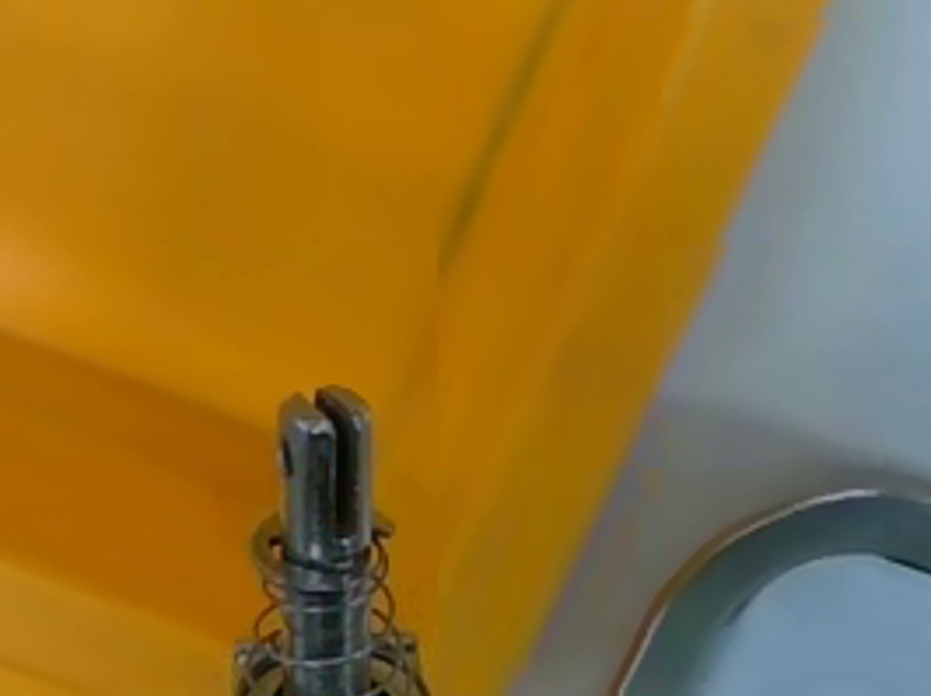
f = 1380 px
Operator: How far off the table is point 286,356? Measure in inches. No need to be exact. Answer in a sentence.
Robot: Relative to the table, the height of point 286,356 is 0 inches.
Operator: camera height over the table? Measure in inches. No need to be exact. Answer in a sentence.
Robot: The lens's height over the table is 9 inches.
